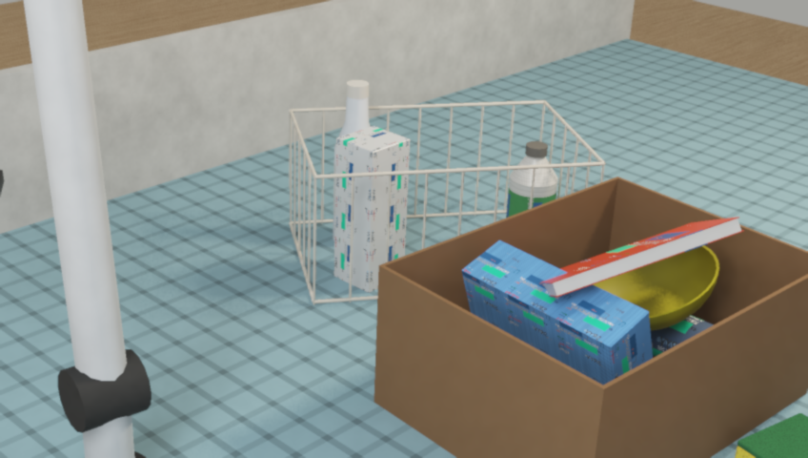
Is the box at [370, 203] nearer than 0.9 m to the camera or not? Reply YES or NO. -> NO
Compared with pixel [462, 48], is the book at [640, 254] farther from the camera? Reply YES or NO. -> NO
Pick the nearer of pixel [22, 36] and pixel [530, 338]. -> pixel [530, 338]
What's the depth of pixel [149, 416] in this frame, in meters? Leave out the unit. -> 1.25
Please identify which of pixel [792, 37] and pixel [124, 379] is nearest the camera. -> pixel [124, 379]
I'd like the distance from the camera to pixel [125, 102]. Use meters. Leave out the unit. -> 1.71
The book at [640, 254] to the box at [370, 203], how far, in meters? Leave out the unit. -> 0.40
